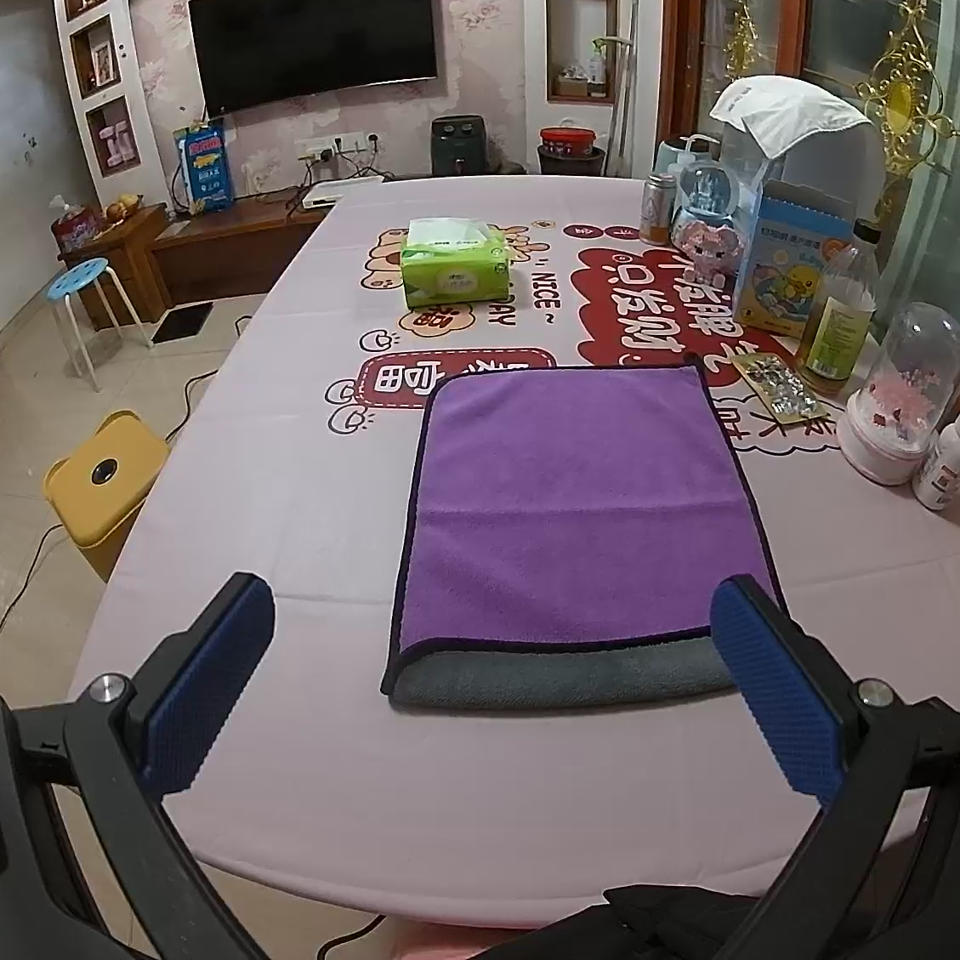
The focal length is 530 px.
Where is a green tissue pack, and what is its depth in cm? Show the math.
Pixel: (449, 259)
Opposite edges: (400, 264), (508, 254)
Apparent size = sqrt((508 - 400)**2 + (264 - 254)**2) = 108 px
Actual size ~ 13.5 cm
Distance from the camera = focal length * actual size / apparent size = 530 * 13.5 / 108 = 66.2 cm
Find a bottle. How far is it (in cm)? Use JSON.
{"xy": [846, 293], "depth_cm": 43.9}
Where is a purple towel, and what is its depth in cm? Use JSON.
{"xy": [582, 508], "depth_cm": 42.1}
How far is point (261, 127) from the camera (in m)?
2.02
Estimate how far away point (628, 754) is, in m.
0.28
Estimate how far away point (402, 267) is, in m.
0.61
